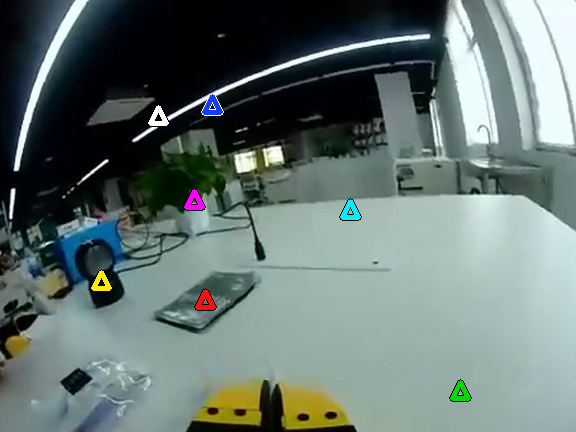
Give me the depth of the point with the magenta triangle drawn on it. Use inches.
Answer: 34.7
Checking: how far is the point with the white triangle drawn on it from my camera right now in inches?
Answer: 175.0
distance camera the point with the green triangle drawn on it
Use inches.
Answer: 5.6
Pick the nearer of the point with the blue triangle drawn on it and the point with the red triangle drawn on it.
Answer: point with the red triangle drawn on it
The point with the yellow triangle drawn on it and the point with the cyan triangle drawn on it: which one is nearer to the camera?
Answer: point with the yellow triangle drawn on it
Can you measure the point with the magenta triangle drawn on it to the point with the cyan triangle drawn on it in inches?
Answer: 20.4
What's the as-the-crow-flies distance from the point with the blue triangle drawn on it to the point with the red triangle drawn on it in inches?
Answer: 207.7
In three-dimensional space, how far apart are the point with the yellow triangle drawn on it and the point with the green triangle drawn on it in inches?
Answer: 23.4
